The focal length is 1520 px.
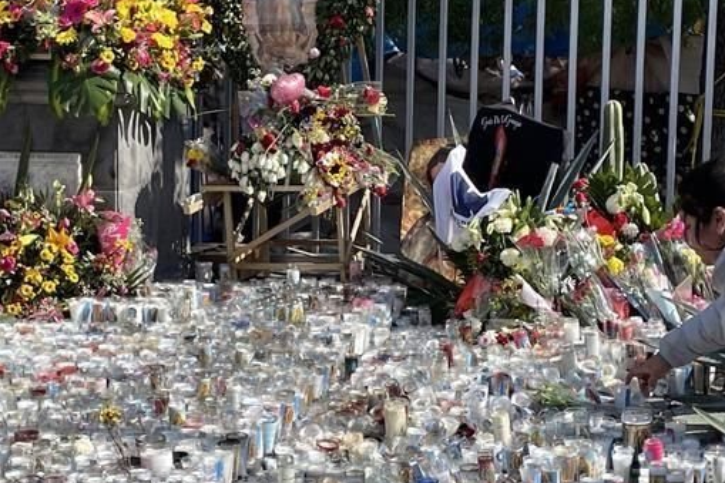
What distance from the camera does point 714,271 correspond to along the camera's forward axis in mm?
3372

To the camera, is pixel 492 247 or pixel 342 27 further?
pixel 342 27

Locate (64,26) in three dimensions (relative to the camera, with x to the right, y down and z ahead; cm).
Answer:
(-157, -113, 798)

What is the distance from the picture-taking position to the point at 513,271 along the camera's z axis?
7.20m

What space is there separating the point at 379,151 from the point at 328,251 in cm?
96

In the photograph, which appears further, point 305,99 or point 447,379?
point 305,99

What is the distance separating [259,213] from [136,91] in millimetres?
1216

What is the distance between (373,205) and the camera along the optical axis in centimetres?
967

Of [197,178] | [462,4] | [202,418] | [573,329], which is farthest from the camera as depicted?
[462,4]

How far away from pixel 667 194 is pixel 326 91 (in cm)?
210

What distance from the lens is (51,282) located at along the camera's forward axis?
25.7ft

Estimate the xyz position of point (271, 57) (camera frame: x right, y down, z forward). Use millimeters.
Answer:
(-583, -1171, 9717)

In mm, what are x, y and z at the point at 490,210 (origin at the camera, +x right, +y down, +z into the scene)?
(614, -149, 7330)

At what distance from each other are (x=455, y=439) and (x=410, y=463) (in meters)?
0.38

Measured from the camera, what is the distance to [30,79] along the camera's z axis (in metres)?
8.15

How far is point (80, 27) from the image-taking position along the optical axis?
804 cm

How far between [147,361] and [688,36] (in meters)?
8.13

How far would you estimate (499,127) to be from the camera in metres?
8.22

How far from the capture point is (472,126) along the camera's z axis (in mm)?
8486

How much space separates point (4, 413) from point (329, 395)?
1238mm

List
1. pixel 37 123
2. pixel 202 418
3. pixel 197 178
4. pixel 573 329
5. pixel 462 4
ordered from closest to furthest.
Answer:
pixel 202 418
pixel 573 329
pixel 37 123
pixel 197 178
pixel 462 4

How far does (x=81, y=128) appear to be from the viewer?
8.26 meters

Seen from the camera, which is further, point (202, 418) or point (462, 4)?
point (462, 4)
